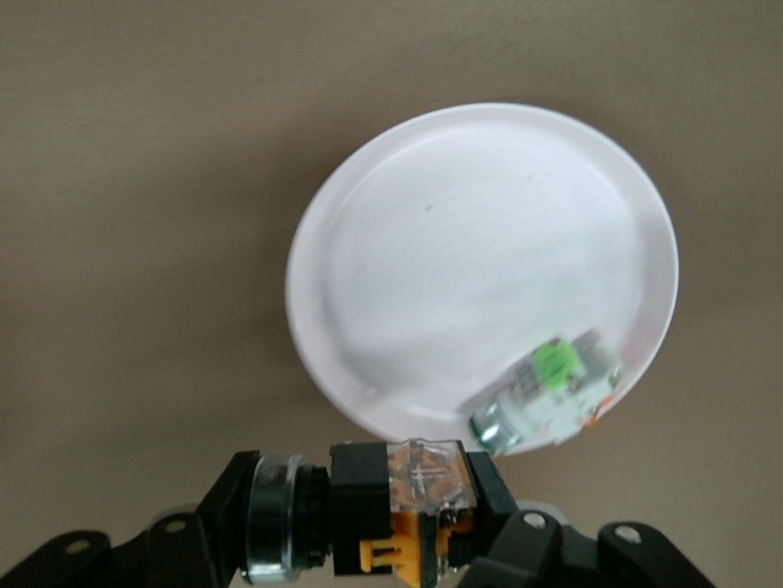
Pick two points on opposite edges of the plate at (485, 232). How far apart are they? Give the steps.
Real span ≈ 18.3 cm
Edge pixels: (291, 325), (669, 220)
Span in pixels = √((669 - 291)² + (325 - 220)²) = 392 px
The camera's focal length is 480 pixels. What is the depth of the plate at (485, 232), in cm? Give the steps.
Depth = focal length · real span / span in pixels = 480 · 18.3 / 392 = 22.4 cm
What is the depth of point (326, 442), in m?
0.295
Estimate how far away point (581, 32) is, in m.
0.195
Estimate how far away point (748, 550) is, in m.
0.316
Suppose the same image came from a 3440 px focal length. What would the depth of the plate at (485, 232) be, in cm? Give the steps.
Depth = focal length · real span / span in pixels = 3440 · 18.3 / 392 = 160.6 cm
